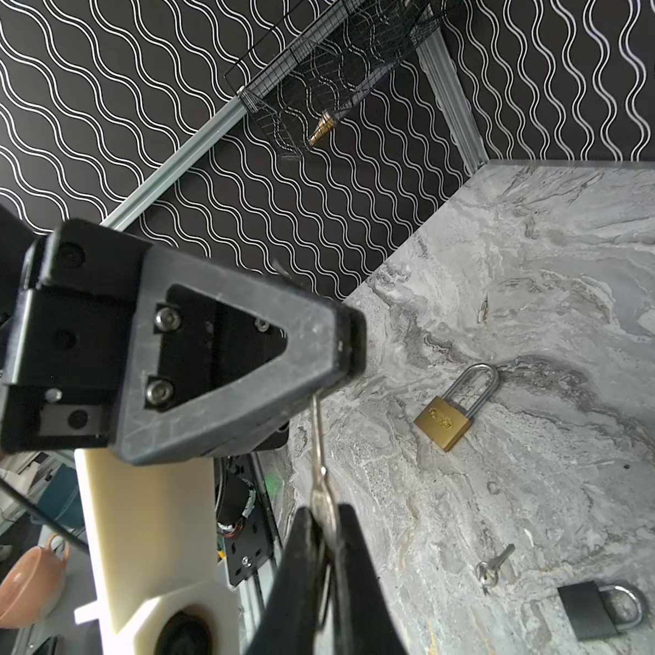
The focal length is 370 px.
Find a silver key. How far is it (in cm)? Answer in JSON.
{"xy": [486, 569], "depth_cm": 33.6}
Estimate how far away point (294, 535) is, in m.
0.081
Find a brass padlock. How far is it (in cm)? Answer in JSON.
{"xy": [442, 419], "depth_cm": 44.4}
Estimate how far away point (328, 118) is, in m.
0.574
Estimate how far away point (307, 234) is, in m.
0.777
